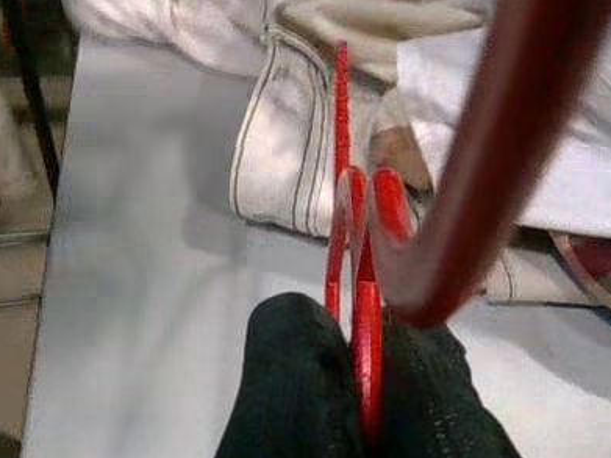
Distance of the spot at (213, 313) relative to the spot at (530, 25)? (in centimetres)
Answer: It comes to 22.2 centimetres.
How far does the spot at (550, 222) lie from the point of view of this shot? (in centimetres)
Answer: The spot at (550, 222) sits about 24.5 centimetres away.
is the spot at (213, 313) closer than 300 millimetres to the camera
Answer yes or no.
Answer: yes
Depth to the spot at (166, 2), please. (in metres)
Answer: Around 0.383 metres.
